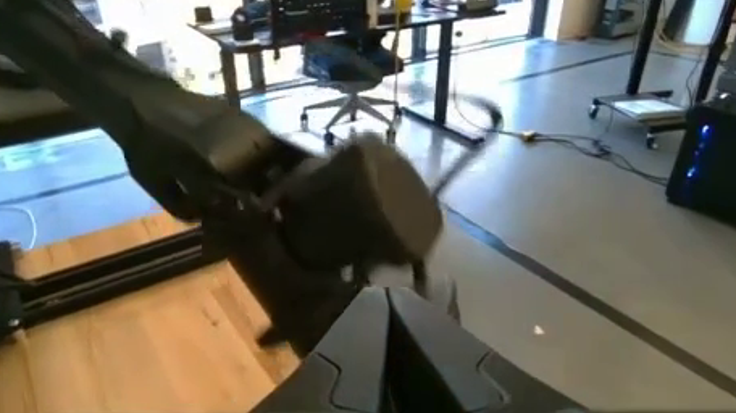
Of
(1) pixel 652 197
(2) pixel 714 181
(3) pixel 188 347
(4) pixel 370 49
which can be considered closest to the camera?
(3) pixel 188 347

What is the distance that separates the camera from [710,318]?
1923mm

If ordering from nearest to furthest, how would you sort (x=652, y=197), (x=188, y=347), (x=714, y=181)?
(x=188, y=347), (x=714, y=181), (x=652, y=197)

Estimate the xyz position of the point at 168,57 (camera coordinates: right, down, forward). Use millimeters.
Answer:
(-1346, -1007, 3470)

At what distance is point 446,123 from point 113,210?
2101 millimetres

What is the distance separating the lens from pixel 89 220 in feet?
7.820

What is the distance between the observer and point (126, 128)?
0.331 meters

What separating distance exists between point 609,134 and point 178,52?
287.1cm

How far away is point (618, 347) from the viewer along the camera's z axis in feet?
5.852

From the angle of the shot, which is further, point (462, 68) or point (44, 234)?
point (462, 68)

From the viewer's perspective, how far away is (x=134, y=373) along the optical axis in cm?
53.2

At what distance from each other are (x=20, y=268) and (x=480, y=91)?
12.573 ft

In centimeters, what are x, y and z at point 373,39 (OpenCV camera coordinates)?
(2.6, -87.8, 277.3)

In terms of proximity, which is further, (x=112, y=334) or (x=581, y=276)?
(x=581, y=276)

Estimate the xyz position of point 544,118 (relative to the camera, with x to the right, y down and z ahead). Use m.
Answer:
(1.194, -0.596, 3.626)

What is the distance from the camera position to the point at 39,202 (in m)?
2.521

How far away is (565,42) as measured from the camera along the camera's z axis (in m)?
5.441

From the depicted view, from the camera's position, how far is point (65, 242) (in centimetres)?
72.8

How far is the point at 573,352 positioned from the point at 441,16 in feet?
5.911

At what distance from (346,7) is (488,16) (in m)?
0.889

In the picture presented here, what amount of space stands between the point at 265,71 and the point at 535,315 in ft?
8.877

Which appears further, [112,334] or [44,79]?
[112,334]

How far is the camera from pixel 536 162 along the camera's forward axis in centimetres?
306.2
